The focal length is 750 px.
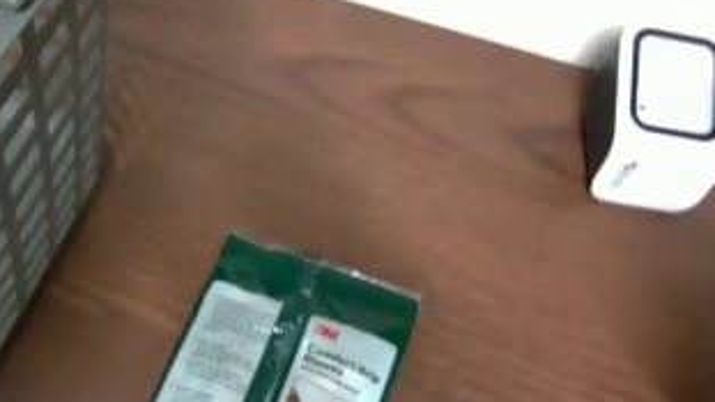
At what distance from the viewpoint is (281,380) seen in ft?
1.504

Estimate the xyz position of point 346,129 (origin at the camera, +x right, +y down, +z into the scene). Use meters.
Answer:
(-0.011, -0.056, 0.600)

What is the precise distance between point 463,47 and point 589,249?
0.213m

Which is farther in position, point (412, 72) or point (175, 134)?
point (412, 72)

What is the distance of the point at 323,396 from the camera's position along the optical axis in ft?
1.505

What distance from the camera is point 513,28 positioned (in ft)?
2.229

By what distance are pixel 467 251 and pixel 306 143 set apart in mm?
147

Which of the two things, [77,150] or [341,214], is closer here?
[77,150]

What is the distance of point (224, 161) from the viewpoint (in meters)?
0.558

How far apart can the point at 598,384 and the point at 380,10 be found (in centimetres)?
36.8

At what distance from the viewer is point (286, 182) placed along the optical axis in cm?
55.9

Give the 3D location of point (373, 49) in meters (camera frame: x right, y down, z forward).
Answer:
(0.011, -0.129, 0.655)

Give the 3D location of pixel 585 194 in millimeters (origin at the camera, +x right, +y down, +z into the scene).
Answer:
(177, -4, 613)

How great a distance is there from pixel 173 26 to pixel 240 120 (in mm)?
113

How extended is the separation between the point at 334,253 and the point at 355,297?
3.9 centimetres

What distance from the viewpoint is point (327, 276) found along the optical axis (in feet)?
1.692

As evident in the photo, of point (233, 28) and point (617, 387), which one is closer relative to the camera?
point (617, 387)

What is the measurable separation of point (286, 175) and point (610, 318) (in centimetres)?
25.7

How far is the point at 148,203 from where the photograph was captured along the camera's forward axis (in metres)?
0.523

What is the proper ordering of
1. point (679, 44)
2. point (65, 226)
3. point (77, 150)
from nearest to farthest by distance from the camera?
point (77, 150)
point (65, 226)
point (679, 44)

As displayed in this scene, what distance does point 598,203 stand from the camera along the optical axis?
2.002 ft

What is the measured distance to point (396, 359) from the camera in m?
0.492

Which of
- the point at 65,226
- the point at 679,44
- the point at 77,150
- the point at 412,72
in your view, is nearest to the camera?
the point at 77,150
